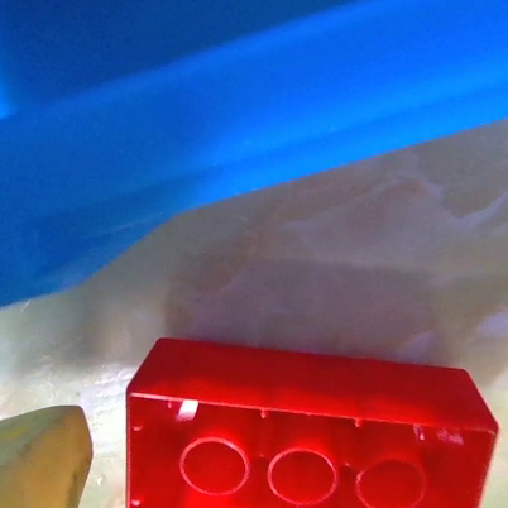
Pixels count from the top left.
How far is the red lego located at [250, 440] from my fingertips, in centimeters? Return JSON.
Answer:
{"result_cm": 1.1}
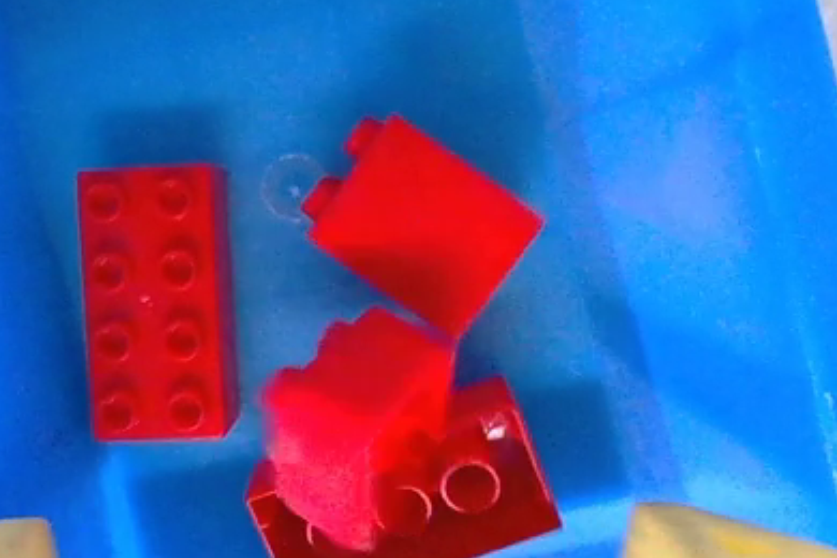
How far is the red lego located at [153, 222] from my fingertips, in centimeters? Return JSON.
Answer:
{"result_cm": 11.2}
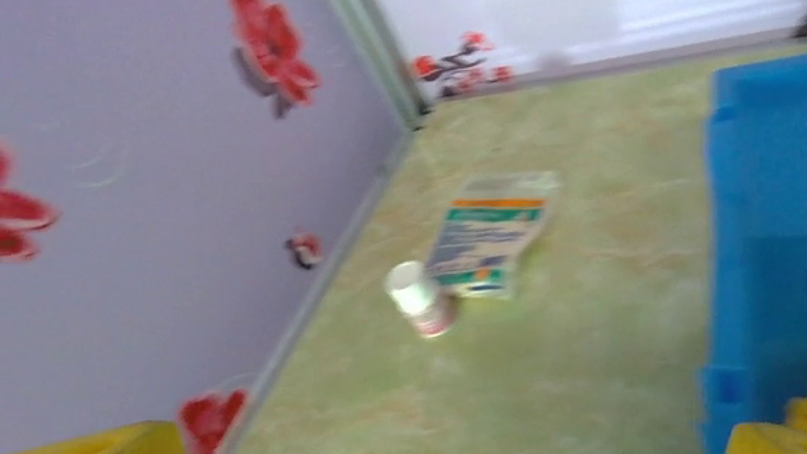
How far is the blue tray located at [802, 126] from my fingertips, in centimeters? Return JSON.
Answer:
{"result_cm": 25.3}
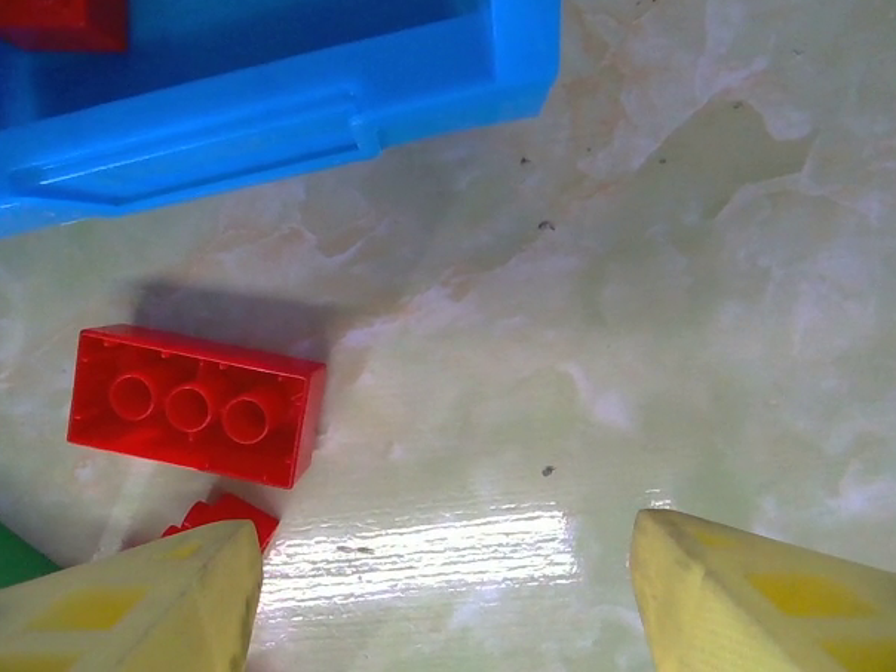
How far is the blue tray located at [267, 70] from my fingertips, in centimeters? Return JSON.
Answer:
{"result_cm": 9.3}
